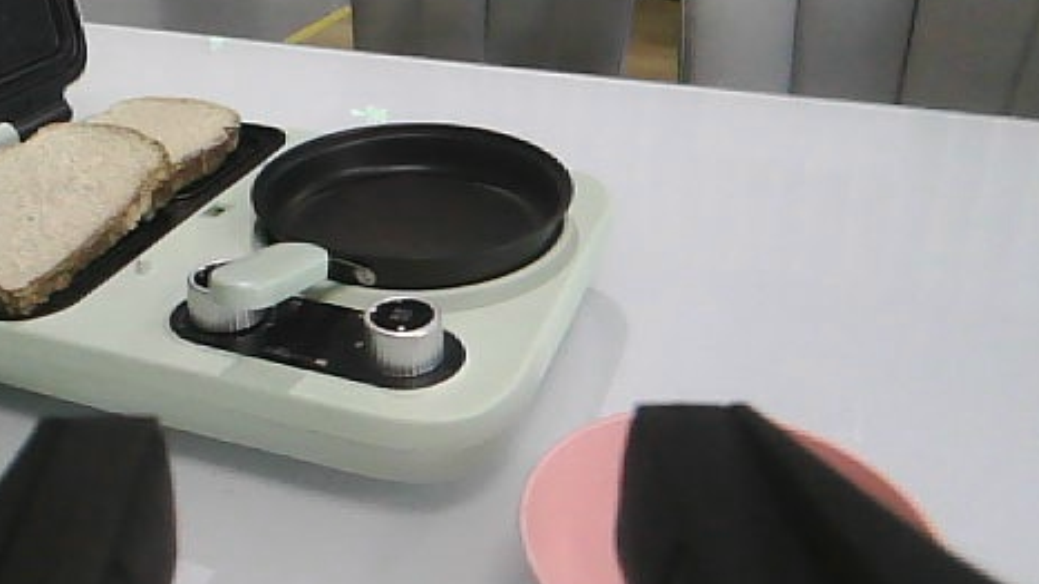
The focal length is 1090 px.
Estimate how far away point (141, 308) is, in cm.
49.3
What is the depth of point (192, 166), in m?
0.612
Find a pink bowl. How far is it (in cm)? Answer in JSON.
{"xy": [571, 489], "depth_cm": 39.0}
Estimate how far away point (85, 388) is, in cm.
48.2
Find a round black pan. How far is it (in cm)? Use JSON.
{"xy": [418, 203], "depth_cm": 58.9}
